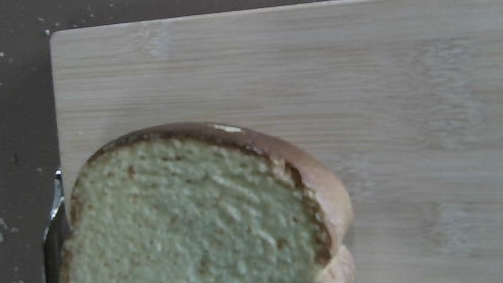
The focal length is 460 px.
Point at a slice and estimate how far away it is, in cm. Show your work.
Position in the image: (220, 241)
Endpoints: (72, 236), (343, 236)
Size in the image = 343 − 72 = 271 px
Real size ≈ 8.9 cm
Distance from the camera = focal length × real size ÷ size in the image = 460 × 8.9 ÷ 271 = 15.1 cm
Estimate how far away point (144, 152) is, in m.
0.146
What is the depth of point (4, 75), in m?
0.231
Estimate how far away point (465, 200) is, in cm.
16.8
